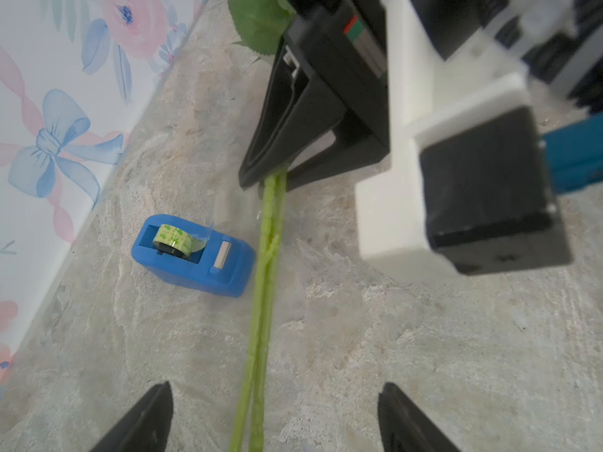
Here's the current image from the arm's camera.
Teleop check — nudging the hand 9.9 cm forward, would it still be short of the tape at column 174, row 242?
Yes
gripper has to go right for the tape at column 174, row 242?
No
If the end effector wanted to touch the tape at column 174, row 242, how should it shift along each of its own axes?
Left: 9.5 cm, down: 3.4 cm, forward: 16.9 cm
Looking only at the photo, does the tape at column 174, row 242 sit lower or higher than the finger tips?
Higher
